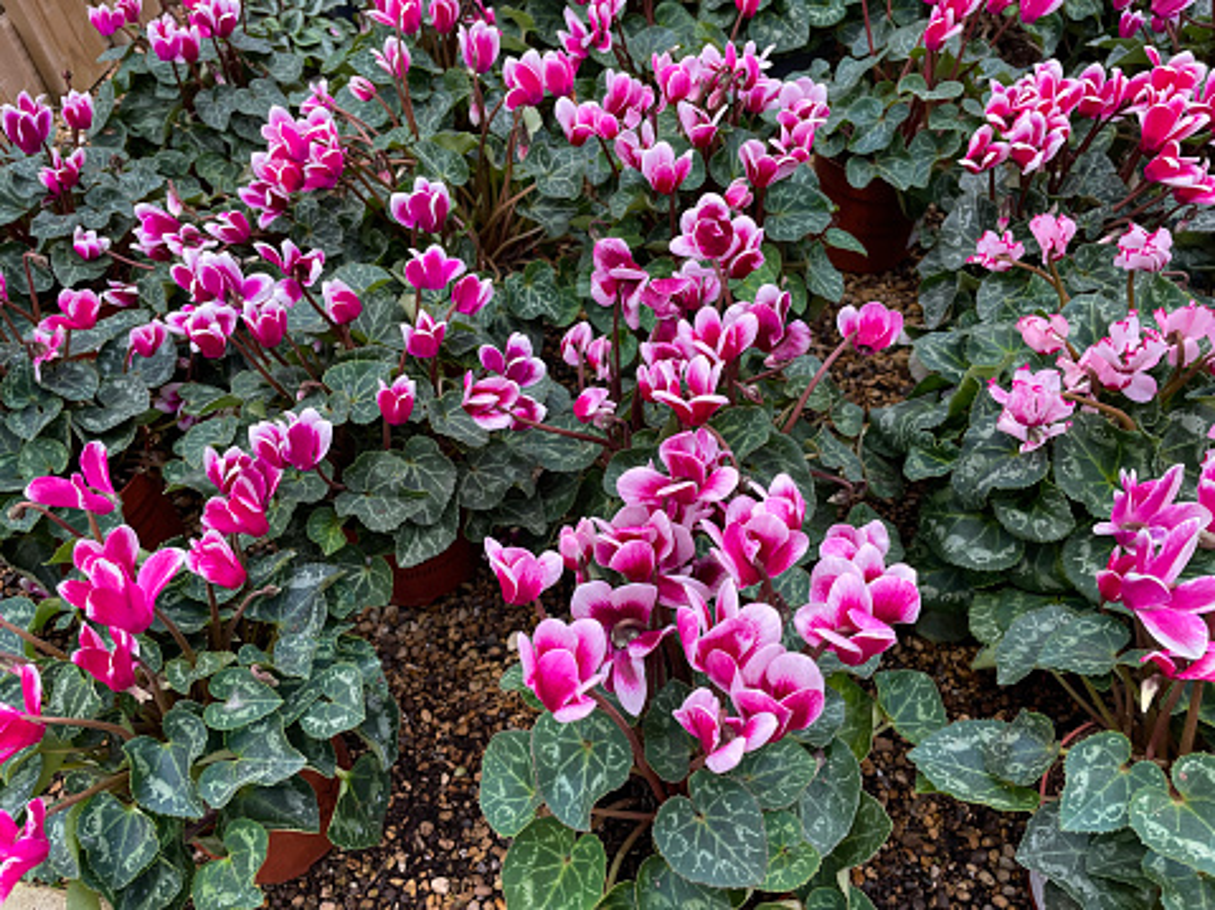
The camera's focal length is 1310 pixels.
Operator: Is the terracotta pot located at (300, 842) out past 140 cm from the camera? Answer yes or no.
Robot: No
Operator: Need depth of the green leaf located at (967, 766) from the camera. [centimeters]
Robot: Approximately 68.4 cm.
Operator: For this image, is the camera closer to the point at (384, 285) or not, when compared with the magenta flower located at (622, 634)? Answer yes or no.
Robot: No
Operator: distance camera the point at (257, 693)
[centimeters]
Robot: 70.1 cm.
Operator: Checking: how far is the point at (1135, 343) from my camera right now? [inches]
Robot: About 28.1 in.
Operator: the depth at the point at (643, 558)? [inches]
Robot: I'd estimate 23.5 in.
